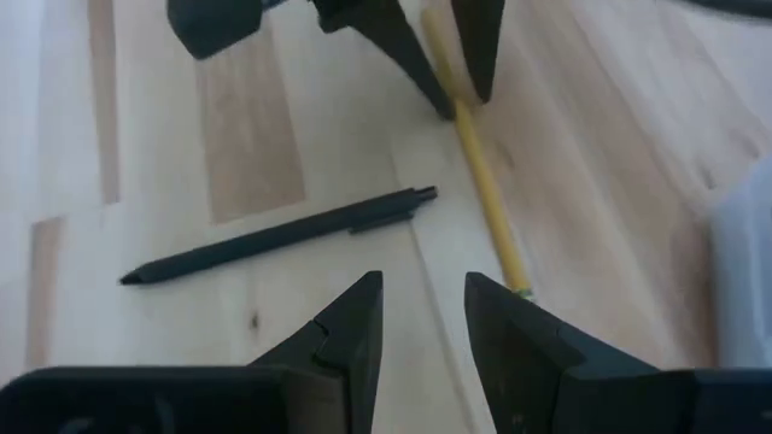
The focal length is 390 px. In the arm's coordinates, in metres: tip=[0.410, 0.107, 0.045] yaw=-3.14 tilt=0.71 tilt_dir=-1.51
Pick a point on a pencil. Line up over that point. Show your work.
Pencil: pixel (480, 192)
Going straight down, the gripper lands at: (420, 311)
Error right in the image ≈ 0.030 m
Error up in the image ≈ 0.054 m
Image right, in the arm's axes = (cos(yaw), sin(yaw)) = (cos(-3.14), sin(-3.14)) = (-1.000, -0.002)
Image up, in the arm's axes = (-sin(yaw), cos(yaw)) = (0.002, -1.000)
Move = error right × image right + error up × image up = 0.030 × (-1.000, -0.002) + 0.054 × (0.002, -1.000) = (-0.030, -0.054) m
Goal = tip + move = (0.410, 0.107) + (-0.030, -0.054) = (0.380, 0.053) m
Length of the move = √((-0.030)² + (-0.054)²) = 0.062 m
Lined up before the move (within 0.02 m)? 0.062 ≥ 0.02, so no
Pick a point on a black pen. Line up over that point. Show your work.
Black pen: pixel (284, 235)
Going straight down, the gripper lands at: (420, 311)
Error right in the image ≈ -0.060 m
Error up in the image ≈ 0.033 m
Image right, in the arm's axes = (cos(yaw), sin(yaw)) = (cos(-3.14), sin(-3.14)) = (-1.000, -0.002)
Image up, in the arm's axes = (-sin(yaw), cos(yaw)) = (0.002, -1.000)
Move = error right × image right + error up × image up = -0.060 × (-1.000, -0.002) + 0.033 × (0.002, -1.000) = (0.060, -0.033) m
Goal = tip + move = (0.410, 0.107) + (0.060, -0.033) = (0.470, 0.074) m
Length of the move = √(0.060² + (-0.033)²) = 0.068 m
Lined up before the move (within 0.02 m)? 0.068 ≥ 0.02, so no
